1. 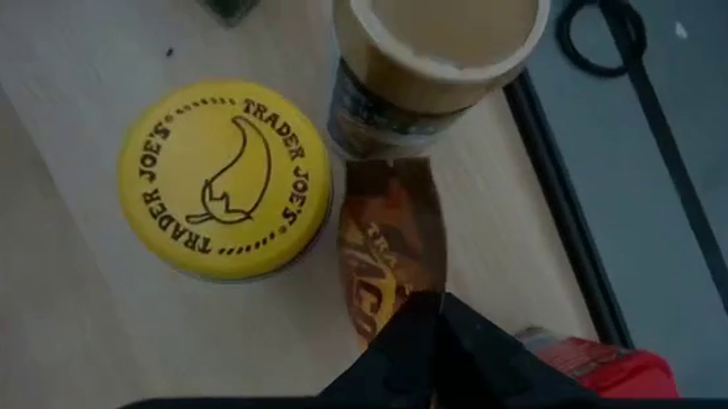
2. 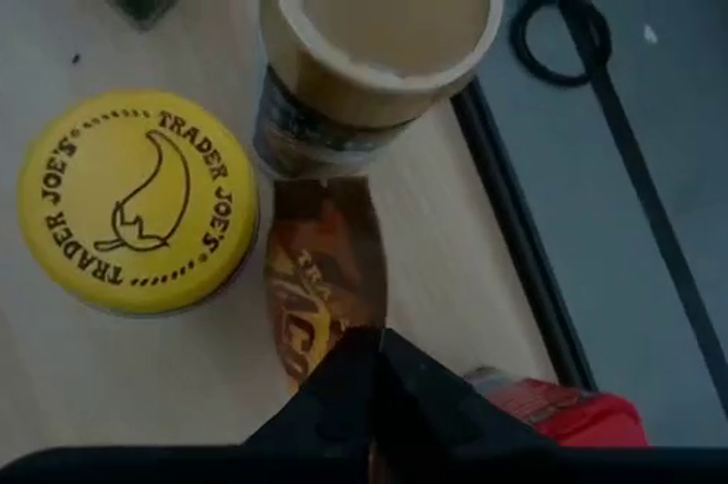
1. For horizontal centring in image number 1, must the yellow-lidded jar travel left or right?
Right
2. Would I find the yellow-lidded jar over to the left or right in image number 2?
Left
